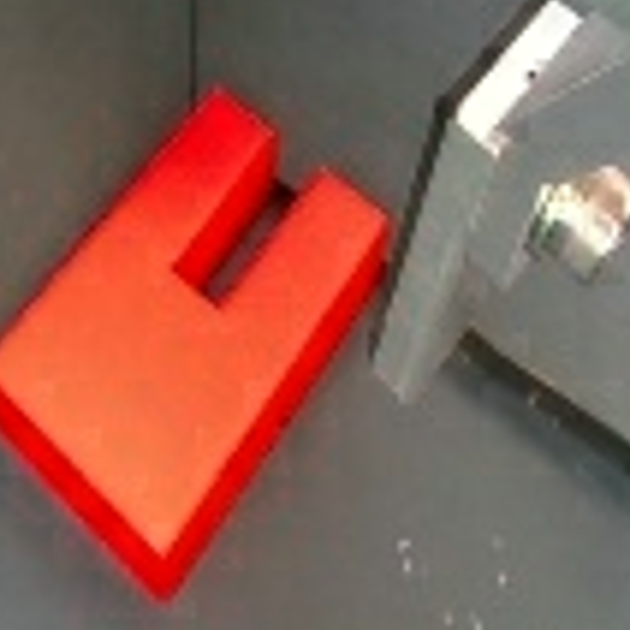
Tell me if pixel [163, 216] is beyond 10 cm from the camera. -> Yep.
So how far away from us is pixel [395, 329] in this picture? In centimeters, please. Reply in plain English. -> The camera is separated from pixel [395, 329] by 13.6 cm.
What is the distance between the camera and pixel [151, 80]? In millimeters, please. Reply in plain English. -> Relative to the camera, pixel [151, 80] sits at a depth of 283 mm.
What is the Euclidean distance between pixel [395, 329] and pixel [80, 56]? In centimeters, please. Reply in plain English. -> The distance of pixel [395, 329] from pixel [80, 56] is about 16.1 cm.
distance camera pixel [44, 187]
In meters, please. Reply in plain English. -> In camera coordinates, pixel [44, 187] has a depth of 0.257 m.
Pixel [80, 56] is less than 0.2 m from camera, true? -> Nope.
